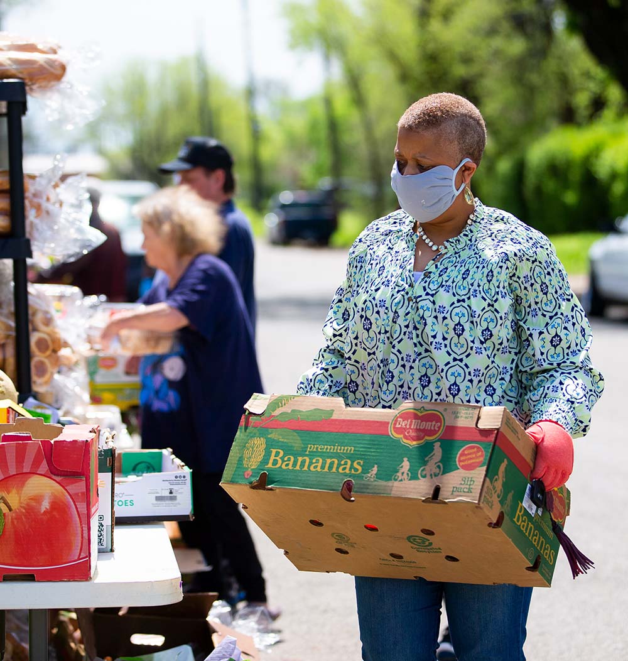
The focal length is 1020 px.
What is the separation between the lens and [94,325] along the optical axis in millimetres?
4629

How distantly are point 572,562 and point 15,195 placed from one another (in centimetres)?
211

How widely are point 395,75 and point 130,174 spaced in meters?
47.2

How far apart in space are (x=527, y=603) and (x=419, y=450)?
24.9 inches

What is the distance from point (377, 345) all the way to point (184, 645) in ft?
4.43

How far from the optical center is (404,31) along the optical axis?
32219 millimetres

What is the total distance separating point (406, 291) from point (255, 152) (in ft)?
167

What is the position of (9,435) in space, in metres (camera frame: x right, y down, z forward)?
(-0.70, 0.24, 2.36)

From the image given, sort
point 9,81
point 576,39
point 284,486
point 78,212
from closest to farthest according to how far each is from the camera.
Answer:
1. point 284,486
2. point 9,81
3. point 78,212
4. point 576,39

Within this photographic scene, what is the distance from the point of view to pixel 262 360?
11.0 m

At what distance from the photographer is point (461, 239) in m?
2.50

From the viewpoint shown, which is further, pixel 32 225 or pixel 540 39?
pixel 540 39

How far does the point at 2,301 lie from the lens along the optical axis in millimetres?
3619

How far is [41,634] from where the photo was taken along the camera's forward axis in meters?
2.51

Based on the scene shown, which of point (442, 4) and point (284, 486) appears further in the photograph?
point (442, 4)

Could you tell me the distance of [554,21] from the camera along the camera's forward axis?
2736 cm

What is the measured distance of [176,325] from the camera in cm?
430

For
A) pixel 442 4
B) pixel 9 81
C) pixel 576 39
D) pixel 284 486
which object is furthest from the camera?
pixel 442 4

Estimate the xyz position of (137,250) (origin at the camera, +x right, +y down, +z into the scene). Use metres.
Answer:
(-2.27, -1.03, 13.09)

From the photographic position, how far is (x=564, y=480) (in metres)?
2.36

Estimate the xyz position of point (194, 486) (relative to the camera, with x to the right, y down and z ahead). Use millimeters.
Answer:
(-521, 678, 4449)

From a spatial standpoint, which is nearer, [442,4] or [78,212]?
[78,212]

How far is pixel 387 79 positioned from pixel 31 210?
103ft
